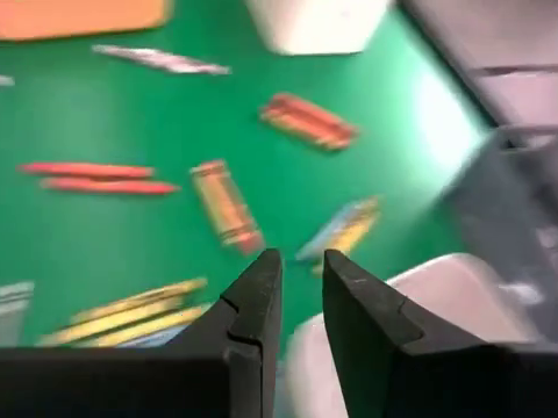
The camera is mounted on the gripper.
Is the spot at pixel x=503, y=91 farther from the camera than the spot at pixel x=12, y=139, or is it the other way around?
the spot at pixel x=503, y=91
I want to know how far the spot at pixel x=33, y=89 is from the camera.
33.3 centimeters
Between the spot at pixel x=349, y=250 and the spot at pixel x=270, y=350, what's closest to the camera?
the spot at pixel x=270, y=350
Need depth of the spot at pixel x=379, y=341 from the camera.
6.7 centimeters
